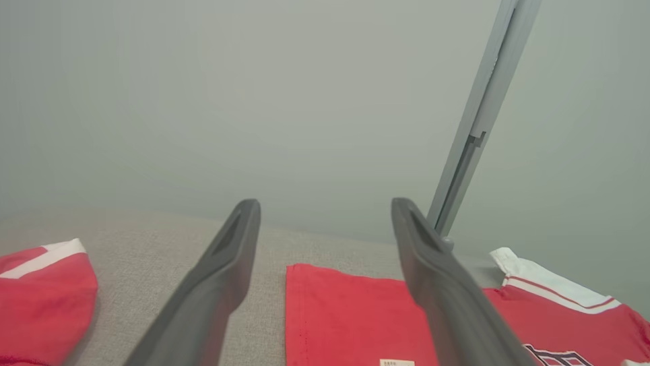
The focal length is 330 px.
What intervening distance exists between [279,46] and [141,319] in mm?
495

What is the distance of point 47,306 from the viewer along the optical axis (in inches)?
8.79

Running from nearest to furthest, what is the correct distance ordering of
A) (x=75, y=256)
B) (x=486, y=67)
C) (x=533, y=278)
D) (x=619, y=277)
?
(x=75, y=256) → (x=533, y=278) → (x=486, y=67) → (x=619, y=277)

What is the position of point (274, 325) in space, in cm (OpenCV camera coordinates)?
(-4.3, 12.2, 28.2)

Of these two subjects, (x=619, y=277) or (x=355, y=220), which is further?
(x=619, y=277)

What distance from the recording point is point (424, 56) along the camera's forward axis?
2.053ft

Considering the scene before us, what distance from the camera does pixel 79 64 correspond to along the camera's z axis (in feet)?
1.93

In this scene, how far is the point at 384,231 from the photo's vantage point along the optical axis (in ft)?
2.51

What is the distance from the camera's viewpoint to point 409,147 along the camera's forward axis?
695 mm

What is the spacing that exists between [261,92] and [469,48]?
1.328 feet

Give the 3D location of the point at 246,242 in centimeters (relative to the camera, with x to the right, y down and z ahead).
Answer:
(-2.1, 1.5, 8.7)

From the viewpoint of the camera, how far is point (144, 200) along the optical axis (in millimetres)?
696

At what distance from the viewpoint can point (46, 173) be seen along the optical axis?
66.2 centimetres

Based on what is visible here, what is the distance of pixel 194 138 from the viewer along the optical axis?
0.66 metres

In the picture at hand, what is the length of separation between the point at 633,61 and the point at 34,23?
44.30 inches

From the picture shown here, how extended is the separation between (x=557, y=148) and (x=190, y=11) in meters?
0.78

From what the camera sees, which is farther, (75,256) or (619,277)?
(619,277)

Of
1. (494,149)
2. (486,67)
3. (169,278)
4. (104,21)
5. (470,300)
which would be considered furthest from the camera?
(494,149)

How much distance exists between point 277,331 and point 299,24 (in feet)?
1.68

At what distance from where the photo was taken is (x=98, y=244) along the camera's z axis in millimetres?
349

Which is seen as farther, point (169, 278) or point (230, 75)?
point (230, 75)

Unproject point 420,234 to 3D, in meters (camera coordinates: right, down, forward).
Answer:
(0.026, 0.014, 0.088)

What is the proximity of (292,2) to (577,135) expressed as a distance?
65.0cm
